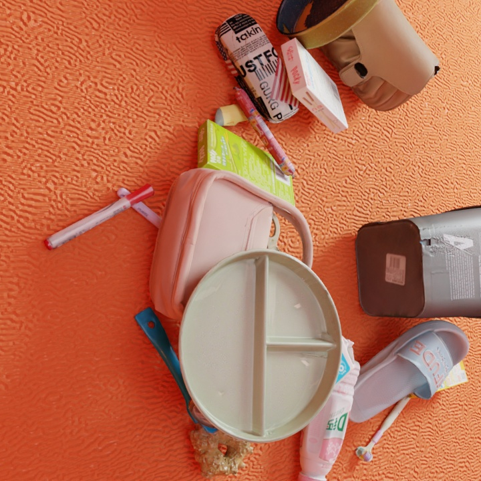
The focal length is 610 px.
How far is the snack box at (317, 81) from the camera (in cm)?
92.3
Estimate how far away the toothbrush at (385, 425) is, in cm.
103.9
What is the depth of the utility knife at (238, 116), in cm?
90.9
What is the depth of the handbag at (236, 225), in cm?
80.7
